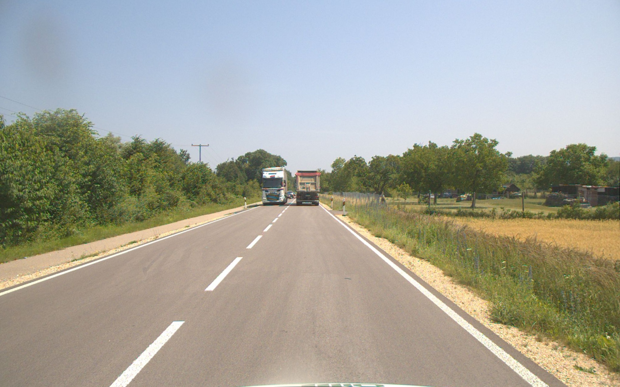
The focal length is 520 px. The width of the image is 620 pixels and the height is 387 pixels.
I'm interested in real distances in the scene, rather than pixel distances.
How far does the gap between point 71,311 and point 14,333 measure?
3.36ft

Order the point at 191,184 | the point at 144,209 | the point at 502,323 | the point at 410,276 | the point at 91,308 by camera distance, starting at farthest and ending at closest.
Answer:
the point at 191,184
the point at 144,209
the point at 410,276
the point at 91,308
the point at 502,323

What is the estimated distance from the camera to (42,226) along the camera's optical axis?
18523mm

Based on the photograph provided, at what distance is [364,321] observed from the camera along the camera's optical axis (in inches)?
249

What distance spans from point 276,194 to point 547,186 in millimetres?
40284

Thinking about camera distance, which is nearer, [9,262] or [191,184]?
[9,262]

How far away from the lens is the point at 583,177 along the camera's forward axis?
69925 mm

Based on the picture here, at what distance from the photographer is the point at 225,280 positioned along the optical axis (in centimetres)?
898

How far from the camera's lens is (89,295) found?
806 centimetres

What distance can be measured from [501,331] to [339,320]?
1887mm

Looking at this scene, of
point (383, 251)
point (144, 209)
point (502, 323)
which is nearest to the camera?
point (502, 323)

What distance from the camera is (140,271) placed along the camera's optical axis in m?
10.5

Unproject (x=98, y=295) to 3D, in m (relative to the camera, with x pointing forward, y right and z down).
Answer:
(8.14, -3.37, 1.56)

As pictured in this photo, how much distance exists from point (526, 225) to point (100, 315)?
83.8ft

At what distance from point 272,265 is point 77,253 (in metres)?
8.35

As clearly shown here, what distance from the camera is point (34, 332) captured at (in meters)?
5.90

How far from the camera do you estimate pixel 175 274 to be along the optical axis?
988cm

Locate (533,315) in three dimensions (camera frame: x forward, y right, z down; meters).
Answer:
(6.35, 2.67, 1.45)

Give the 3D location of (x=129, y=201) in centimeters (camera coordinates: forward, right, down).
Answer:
(2810, -1003, 57)

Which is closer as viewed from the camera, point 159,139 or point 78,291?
point 78,291

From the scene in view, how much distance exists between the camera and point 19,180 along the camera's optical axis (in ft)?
51.7

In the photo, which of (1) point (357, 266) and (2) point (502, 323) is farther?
(1) point (357, 266)

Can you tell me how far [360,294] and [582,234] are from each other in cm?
1890
